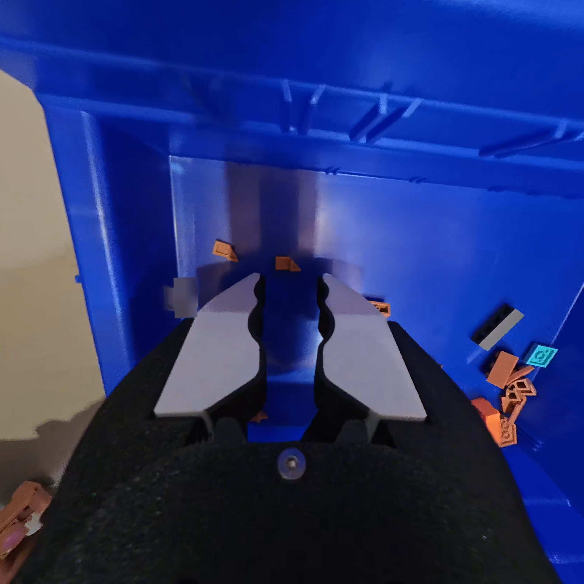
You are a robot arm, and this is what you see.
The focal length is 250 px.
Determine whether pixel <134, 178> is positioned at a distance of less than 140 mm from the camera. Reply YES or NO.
YES.
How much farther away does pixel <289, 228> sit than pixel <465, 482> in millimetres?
~89 mm.
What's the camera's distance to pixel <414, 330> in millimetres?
~169 mm.
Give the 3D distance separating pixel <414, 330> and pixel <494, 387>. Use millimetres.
~89 mm.
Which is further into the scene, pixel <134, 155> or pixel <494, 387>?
Pixel <494, 387>.
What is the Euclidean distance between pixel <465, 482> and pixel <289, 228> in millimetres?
~123 mm.
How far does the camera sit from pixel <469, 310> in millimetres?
~165 mm.
